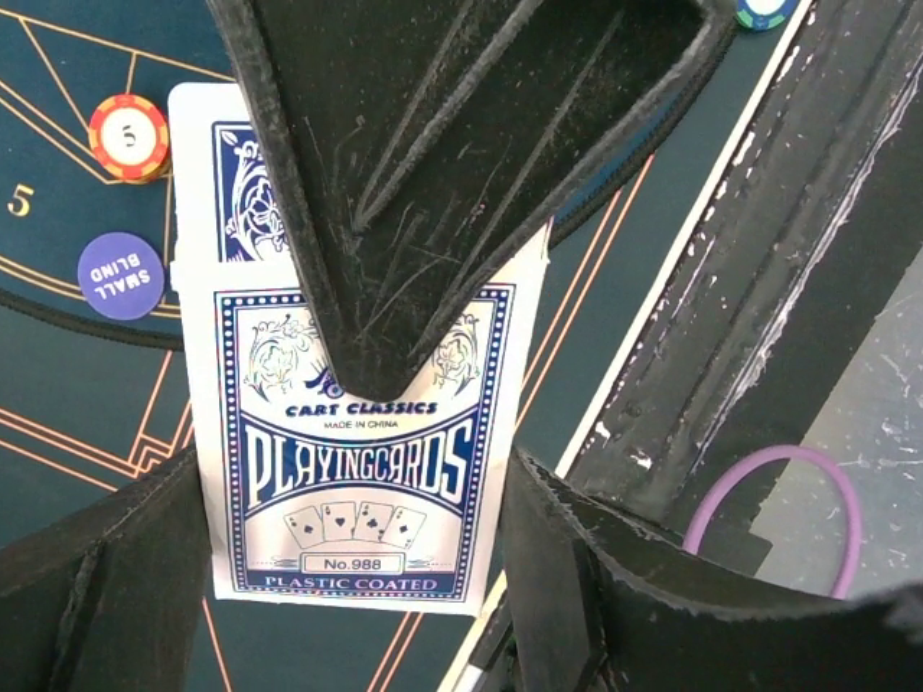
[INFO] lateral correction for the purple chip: left
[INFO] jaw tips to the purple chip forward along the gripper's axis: 17.8cm
